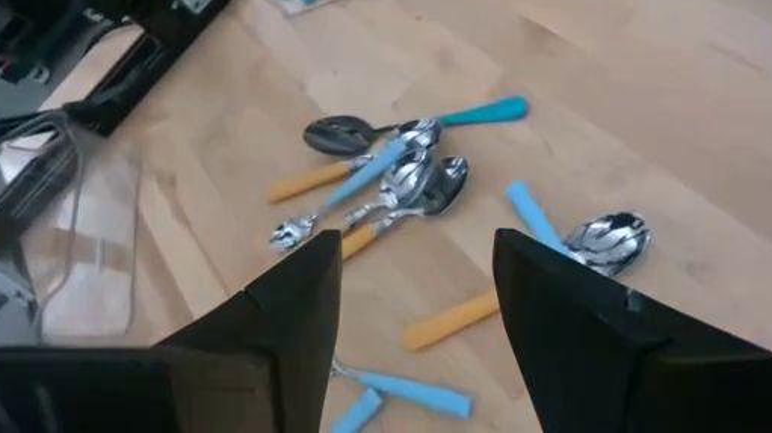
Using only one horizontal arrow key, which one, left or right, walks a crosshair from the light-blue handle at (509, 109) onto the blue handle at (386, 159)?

left

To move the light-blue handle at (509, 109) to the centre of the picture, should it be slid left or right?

left

